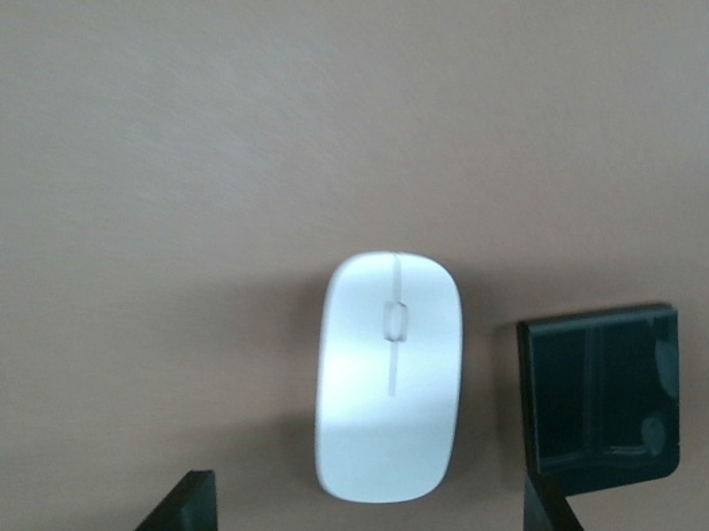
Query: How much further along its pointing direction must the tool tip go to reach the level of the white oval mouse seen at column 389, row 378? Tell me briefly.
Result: Estimated 5.6 cm.
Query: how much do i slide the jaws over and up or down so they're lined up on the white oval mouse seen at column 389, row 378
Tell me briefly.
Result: Move the gripper 0.4 cm to the right and 1.9 cm up.
